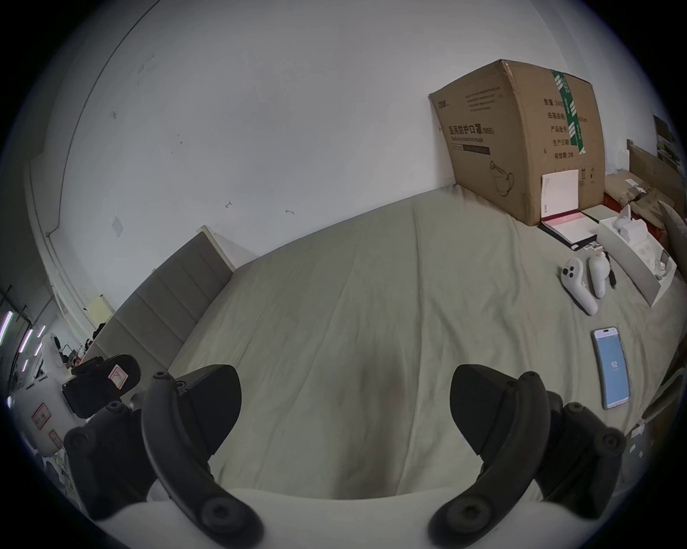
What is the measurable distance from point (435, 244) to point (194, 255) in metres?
1.23

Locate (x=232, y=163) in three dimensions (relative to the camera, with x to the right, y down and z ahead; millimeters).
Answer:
(-619, -625, 916)

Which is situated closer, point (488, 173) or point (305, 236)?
point (488, 173)

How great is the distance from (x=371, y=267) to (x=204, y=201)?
45.17 inches

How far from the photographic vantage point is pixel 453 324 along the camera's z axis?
0.34 meters

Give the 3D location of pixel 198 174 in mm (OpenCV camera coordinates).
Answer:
(-890, -614, 936)

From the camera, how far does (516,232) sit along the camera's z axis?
1.457 ft

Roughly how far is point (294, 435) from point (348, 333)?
242 millimetres

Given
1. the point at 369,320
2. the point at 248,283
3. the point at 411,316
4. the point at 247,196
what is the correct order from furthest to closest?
the point at 247,196 → the point at 248,283 → the point at 369,320 → the point at 411,316

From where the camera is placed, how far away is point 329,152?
90.0 cm

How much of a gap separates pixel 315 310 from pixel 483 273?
0.44 metres

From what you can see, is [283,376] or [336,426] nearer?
[336,426]

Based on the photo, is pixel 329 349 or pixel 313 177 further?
pixel 313 177

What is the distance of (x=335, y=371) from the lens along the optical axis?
368mm

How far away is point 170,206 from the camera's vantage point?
1041 mm

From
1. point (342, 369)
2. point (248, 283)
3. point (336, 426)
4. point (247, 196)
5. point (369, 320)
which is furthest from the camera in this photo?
point (247, 196)

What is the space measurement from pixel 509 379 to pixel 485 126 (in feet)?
2.54

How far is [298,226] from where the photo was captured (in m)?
1.14

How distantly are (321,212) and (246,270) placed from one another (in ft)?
1.86

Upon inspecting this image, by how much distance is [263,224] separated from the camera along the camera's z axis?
1.14 meters

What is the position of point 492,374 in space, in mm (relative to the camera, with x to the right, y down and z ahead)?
(63, 42, 64)

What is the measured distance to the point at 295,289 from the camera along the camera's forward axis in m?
0.69

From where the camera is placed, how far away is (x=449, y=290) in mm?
408
